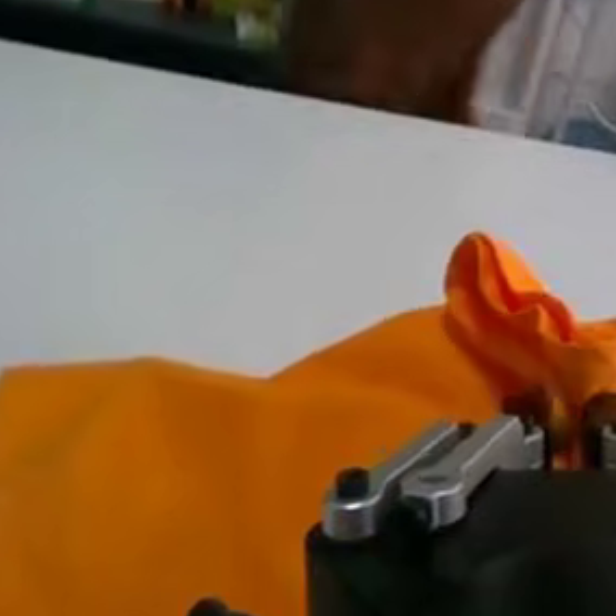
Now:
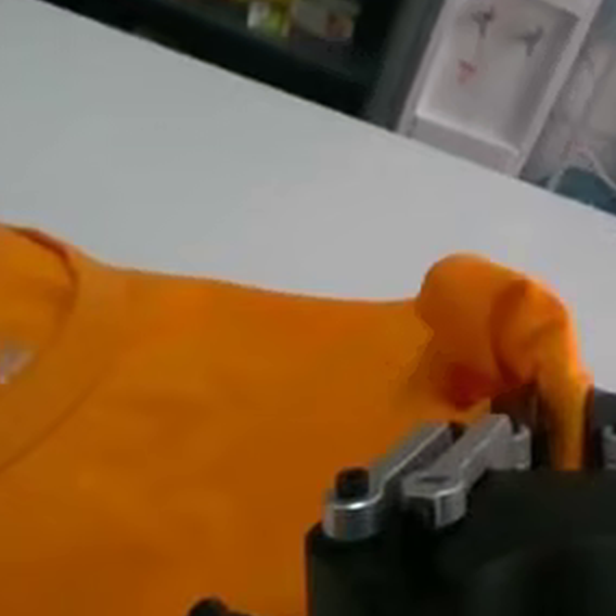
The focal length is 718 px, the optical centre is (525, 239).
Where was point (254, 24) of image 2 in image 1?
[244, 35]
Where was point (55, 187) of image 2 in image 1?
[183, 223]
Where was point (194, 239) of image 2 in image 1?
[307, 247]
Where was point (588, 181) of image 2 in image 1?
[590, 130]
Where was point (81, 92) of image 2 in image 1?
[167, 136]
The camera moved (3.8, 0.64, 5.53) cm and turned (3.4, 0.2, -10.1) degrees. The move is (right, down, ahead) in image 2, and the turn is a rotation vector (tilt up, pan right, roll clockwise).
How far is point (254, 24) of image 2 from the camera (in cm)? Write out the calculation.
Same point in image 1: (244, 35)
Lens distortion: small
Corrected for the turn = (244, 35) rotated by (-3.4, -0.2, 10.1) degrees = (282, 35)
Shift in x = 282 - 254 = 28 px
Pixels from centre = 282 - 525 = -243 px
Depth = (focal length * move right - pixels from centre * move ahead) / shift = (718 * 3.8 - (-243) * 5.53) / 28 = (2728.4 - (-1343.79)) / 28 = 4072.19 / 28 = 145.4 cm
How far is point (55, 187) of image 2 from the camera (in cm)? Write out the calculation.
Same point in image 1: (183, 223)
Lens distortion: small
Corrected for the turn = (183, 223) rotated by (-3.4, -0.2, 10.1) degrees = (185, 205)
Shift in x = 185 - 55 = 130 px
Pixels from centre = 185 - 525 = -340 px
Depth = (focal length * move right - pixels from centre * move ahead) / shift = (718 * 3.8 - (-340) * 5.53) / 130 = (2728.4 - (-1880.2)) / 130 = 4608.6 / 130 = 35.5 cm
